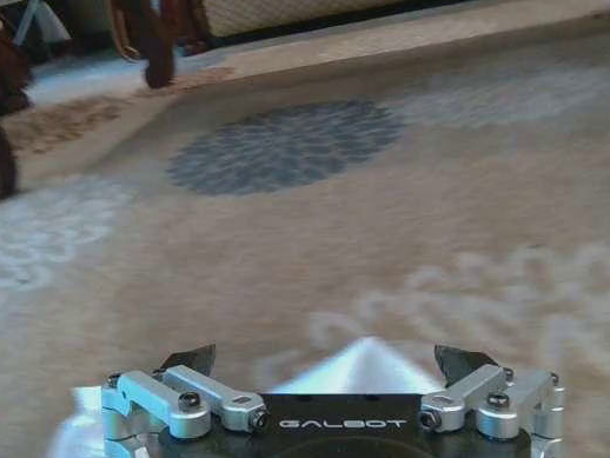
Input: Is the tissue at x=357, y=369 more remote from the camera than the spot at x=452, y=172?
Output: no
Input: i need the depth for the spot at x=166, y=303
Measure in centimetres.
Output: 41.2
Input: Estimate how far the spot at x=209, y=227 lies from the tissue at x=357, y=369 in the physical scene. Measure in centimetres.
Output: 28.0
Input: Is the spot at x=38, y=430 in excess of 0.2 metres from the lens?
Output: yes
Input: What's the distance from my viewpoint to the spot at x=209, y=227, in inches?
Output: 20.6
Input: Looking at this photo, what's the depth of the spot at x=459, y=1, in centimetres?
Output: 158.6
